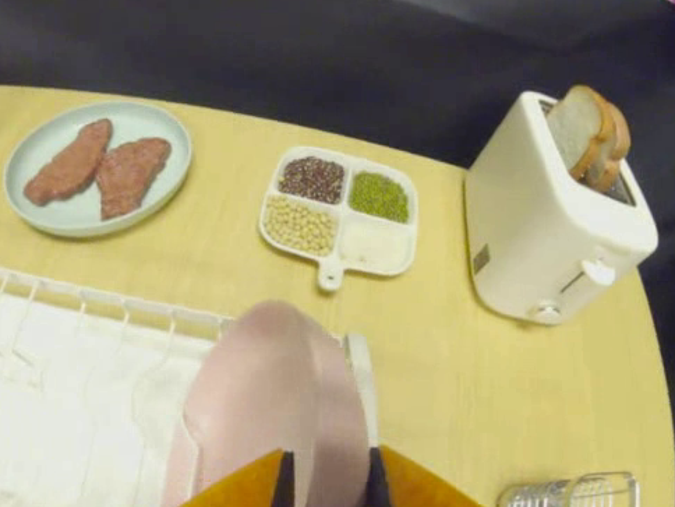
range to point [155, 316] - 0.358 meters.
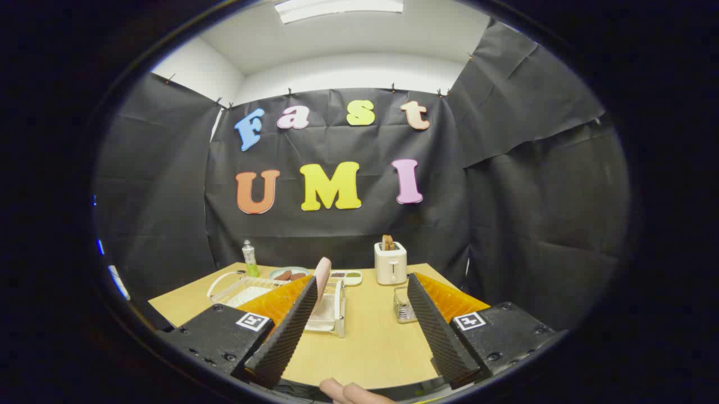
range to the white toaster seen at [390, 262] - 0.671 meters.
